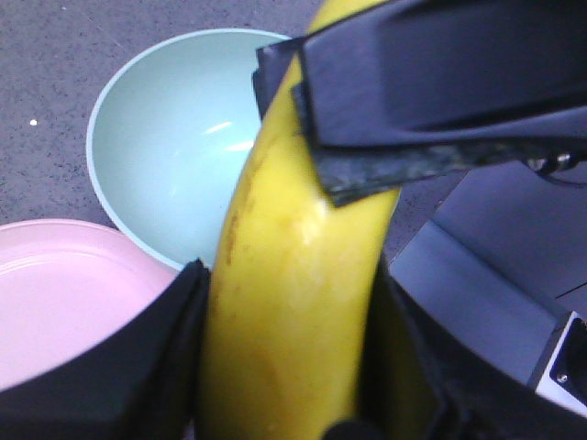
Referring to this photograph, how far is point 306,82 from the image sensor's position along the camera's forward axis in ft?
0.297

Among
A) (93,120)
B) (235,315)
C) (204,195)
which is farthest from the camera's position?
(204,195)

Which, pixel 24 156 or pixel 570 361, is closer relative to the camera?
pixel 24 156

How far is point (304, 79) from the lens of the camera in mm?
91

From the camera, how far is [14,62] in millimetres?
399

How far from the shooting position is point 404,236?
384 mm

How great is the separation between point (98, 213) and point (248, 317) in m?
0.285

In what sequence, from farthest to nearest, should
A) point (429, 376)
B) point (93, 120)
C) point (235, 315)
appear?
point (93, 120) → point (235, 315) → point (429, 376)

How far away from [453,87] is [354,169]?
0.024 metres

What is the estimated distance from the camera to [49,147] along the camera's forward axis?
36.3 cm

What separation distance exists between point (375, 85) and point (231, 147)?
30.0 centimetres

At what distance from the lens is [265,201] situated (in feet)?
0.318

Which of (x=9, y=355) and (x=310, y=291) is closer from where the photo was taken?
(x=310, y=291)

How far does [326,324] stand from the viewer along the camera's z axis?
0.095m

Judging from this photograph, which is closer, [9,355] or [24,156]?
[9,355]

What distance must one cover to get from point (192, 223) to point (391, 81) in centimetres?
27.1

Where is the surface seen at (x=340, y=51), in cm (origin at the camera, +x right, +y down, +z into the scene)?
(0.9, -2.9, 8.7)

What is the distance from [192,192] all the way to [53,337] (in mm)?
135

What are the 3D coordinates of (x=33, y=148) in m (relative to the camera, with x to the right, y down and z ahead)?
(-0.207, -0.040, 0.360)

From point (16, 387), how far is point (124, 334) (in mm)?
20

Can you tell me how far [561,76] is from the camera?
0.080 meters

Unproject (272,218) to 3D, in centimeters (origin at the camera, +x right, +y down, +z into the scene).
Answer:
(-0.5, 0.4, 9.5)

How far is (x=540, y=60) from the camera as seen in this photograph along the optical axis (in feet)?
0.263
